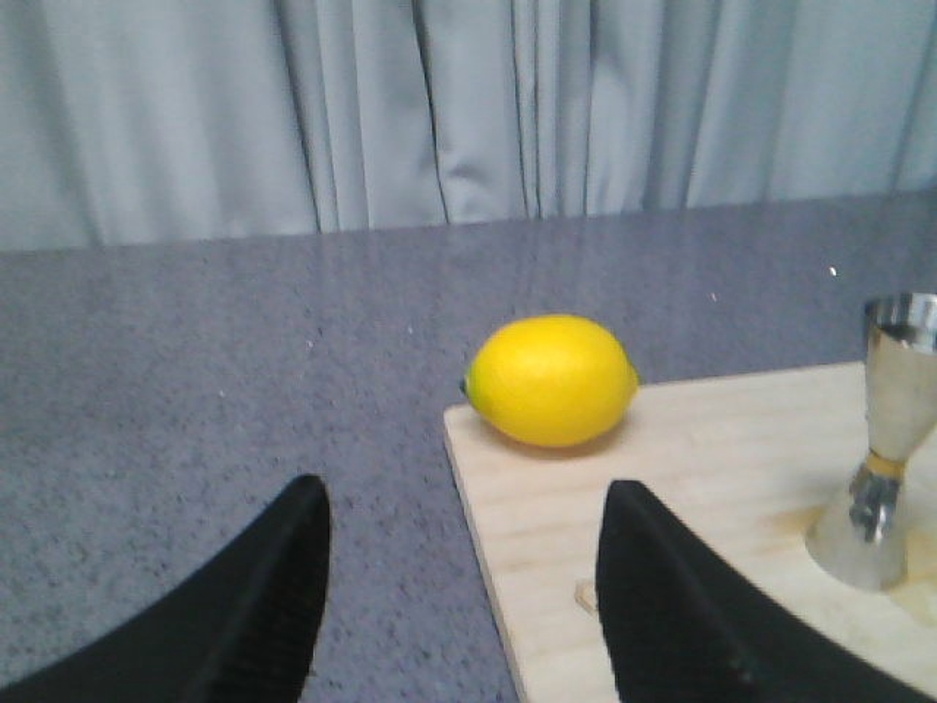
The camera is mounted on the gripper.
Question: depth from camera for the lemon near (551, 380)
Reply in plain English.
Answer: Estimated at 35.3cm.

Question: I need the actual distance from the steel jigger near (857, 535) to the lemon near (551, 380), not the on-screen one. Reply in plain English.
Answer: Straight line: 14.6cm.

Question: Planning a pinch grasp on the lemon near (551, 380): how wide is it? Reply in plain English.
Answer: Approximately 7.8cm.

